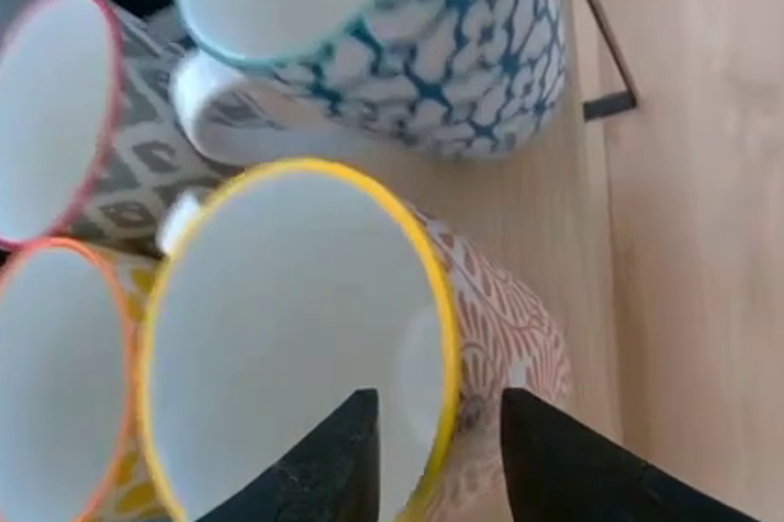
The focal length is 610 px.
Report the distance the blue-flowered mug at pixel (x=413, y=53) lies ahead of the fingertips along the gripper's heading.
5.5 cm forward.
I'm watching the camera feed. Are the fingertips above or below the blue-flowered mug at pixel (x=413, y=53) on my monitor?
Below.
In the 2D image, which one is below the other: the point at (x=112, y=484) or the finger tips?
The point at (x=112, y=484).
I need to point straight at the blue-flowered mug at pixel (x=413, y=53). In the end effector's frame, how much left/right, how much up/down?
0.5 cm left; 6.2 cm up.
